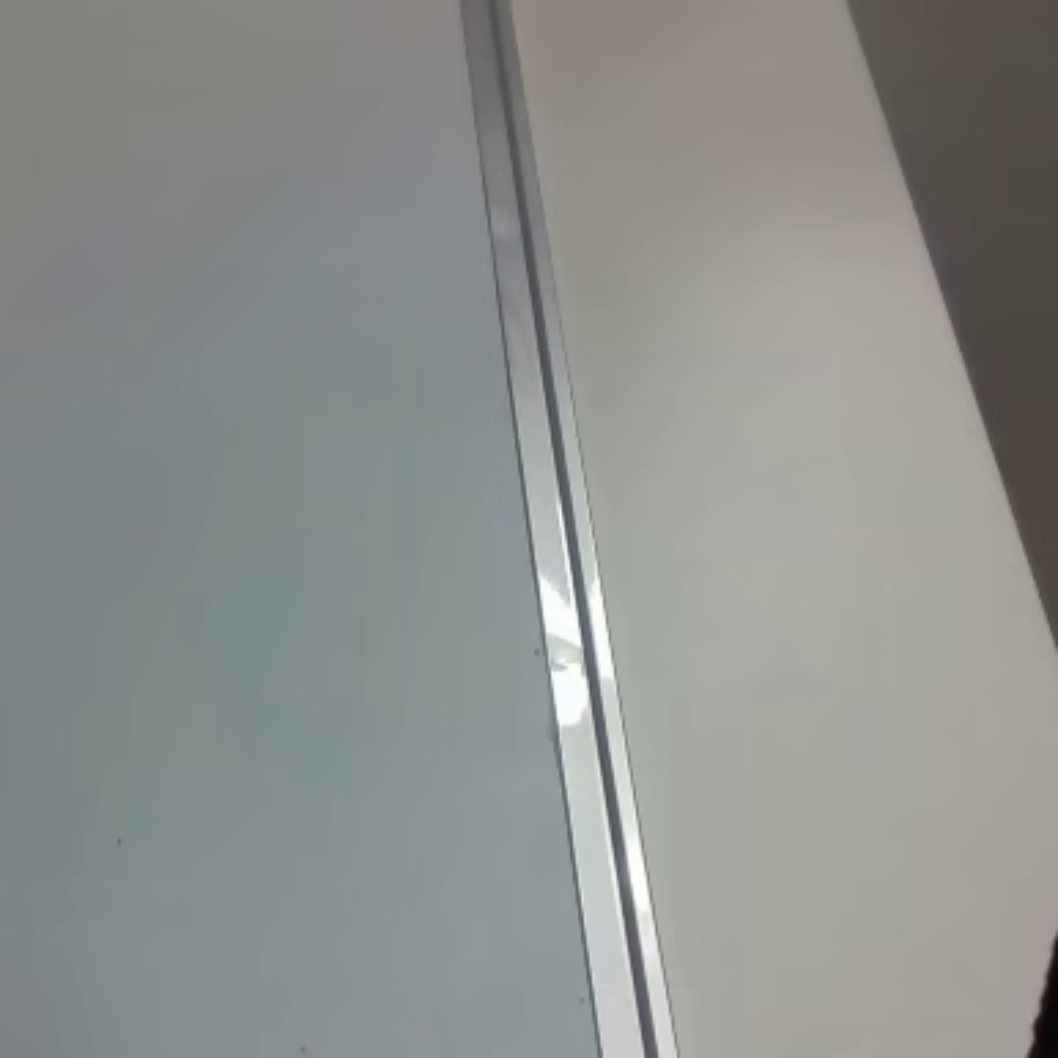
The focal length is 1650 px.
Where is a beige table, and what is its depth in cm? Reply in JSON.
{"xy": [798, 546], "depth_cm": 45.5}
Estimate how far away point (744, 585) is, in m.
0.446
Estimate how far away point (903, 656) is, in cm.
43.3
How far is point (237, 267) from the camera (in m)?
0.515
